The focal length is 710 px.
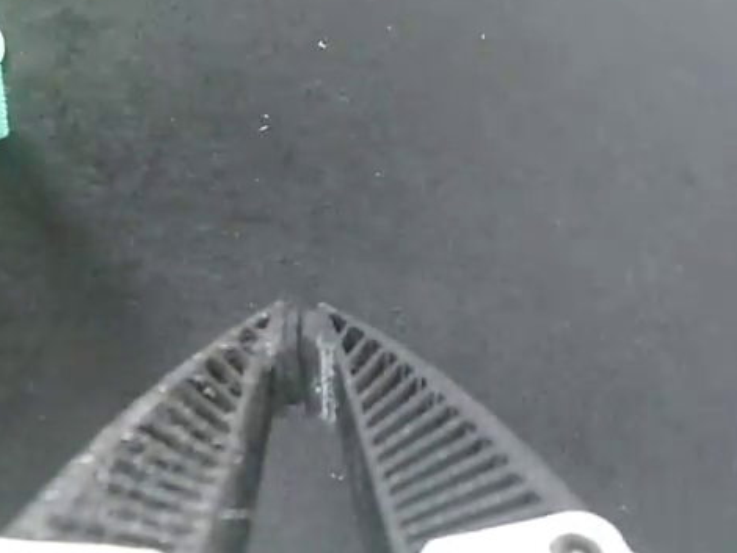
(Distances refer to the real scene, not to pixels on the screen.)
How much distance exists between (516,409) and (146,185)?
123mm

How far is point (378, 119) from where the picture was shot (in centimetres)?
23.3

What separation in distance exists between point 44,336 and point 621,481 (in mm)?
158

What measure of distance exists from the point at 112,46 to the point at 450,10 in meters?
0.123

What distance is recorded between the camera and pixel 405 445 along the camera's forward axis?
99 millimetres

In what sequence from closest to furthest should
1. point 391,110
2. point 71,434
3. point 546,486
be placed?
1. point 546,486
2. point 71,434
3. point 391,110

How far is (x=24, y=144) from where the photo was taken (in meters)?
0.200

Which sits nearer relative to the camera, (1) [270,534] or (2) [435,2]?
(1) [270,534]

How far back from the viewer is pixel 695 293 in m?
0.235

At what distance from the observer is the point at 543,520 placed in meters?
0.084

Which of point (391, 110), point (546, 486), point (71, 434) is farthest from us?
point (391, 110)

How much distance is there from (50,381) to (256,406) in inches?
3.40

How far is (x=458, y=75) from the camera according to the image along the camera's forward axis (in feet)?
0.825

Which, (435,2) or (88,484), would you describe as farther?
(435,2)

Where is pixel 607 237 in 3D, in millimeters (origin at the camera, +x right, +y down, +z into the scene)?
(81, -13, 236)

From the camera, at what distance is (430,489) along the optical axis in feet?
0.302

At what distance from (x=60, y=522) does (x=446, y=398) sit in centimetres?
5.2

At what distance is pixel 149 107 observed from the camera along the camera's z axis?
0.214 metres

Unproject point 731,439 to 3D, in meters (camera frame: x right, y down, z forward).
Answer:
(0.110, 0.049, 0.214)

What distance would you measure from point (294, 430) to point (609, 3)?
0.730ft

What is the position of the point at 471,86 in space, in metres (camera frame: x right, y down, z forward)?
(0.037, -0.068, 0.251)

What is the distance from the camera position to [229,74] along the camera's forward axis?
226 mm

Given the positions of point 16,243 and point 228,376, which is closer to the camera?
point 228,376
